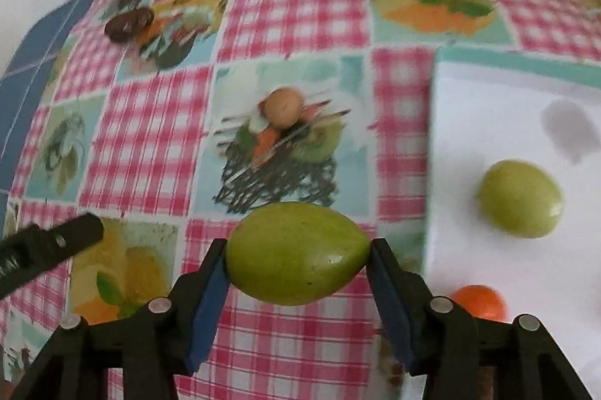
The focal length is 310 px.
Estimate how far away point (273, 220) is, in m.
0.105
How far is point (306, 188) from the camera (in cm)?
19.0
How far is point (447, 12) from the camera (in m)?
0.210
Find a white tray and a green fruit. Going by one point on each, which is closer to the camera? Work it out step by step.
White tray: pixel (491, 99), depth ≈ 17.6 cm
Green fruit: pixel (291, 253), depth ≈ 9.7 cm
Compare the depths: 9.7 < 17.6
Answer: green fruit
